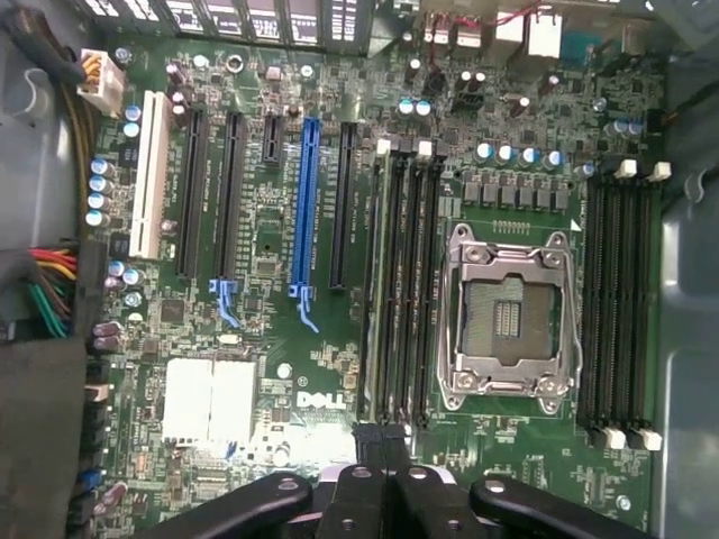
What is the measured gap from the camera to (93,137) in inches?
9.24

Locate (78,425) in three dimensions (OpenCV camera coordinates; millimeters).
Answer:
(-131, 70, 204)

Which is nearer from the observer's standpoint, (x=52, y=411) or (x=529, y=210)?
(x=52, y=411)

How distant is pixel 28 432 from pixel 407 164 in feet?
0.682

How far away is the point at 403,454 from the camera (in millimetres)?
117

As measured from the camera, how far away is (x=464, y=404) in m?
0.245

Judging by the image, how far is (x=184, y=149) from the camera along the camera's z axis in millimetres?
240

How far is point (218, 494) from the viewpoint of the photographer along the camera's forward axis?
0.235 m

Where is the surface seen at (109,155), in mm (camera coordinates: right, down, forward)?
(-135, -65, 238)

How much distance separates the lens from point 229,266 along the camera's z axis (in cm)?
23.5

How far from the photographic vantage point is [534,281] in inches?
9.60

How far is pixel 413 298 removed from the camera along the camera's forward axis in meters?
0.244

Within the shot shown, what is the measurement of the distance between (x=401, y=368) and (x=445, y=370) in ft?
0.080

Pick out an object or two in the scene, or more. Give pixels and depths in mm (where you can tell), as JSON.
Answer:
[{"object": "ram", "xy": [375, 281]}, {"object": "socket", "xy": [506, 308], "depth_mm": 247}]

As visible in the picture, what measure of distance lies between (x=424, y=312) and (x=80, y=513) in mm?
203
